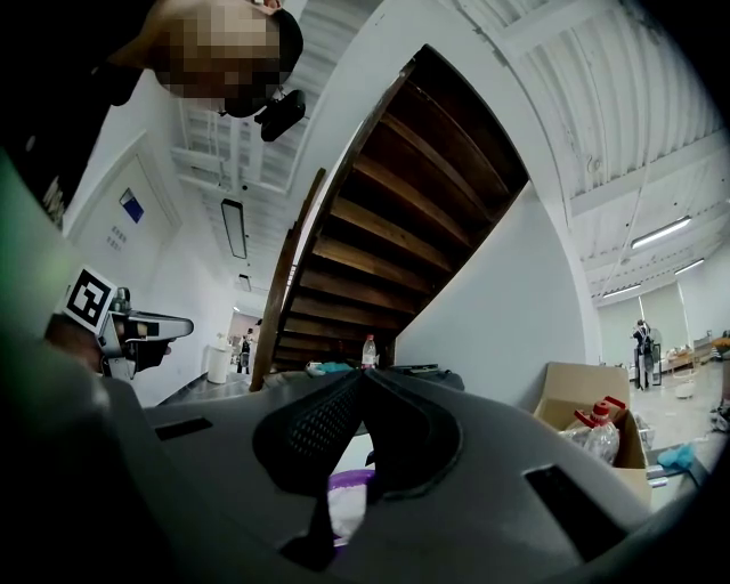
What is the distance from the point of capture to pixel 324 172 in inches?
42.03

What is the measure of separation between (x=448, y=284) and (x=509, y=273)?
527mm

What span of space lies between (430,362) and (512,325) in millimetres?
774

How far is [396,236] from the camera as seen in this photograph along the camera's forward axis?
1117mm

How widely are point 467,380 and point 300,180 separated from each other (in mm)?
2019

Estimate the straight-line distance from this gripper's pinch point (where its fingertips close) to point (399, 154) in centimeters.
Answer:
106.7

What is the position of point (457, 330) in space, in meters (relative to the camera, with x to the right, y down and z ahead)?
(0.783, 0.364, 1.335)

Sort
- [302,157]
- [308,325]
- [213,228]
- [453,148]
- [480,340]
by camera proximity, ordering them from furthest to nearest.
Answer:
[213,228], [308,325], [480,340], [302,157], [453,148]

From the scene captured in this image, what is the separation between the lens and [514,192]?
1018 millimetres

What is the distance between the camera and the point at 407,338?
69.08 inches

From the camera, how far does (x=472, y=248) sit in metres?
1.311

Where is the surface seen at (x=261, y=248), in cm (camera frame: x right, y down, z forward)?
(-168.2, -63.6, 252.8)

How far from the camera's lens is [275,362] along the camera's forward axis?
166.3 cm

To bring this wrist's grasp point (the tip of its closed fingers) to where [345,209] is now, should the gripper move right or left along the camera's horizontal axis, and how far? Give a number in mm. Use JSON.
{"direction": "left", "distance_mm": 109}

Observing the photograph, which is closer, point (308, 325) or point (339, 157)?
point (339, 157)

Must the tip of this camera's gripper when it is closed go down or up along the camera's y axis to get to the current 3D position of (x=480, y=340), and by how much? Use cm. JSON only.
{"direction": "down", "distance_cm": 36.0}

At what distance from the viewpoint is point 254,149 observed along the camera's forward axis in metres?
0.847

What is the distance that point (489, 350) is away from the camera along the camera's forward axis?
3.556ft

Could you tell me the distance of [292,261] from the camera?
1.594m

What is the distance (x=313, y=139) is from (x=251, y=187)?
3.447ft

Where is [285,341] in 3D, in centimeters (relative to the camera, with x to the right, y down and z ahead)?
(-78.1, 53.5, 156.5)

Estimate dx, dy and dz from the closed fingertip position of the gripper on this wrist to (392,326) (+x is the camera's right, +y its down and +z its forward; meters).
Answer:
(0.300, 0.368, 1.682)

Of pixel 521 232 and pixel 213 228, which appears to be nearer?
pixel 521 232

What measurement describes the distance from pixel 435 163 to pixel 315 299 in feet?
4.220

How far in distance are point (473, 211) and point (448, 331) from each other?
100.2 centimetres

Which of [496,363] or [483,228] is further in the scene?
[483,228]

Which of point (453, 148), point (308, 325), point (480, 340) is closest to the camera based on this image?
point (453, 148)
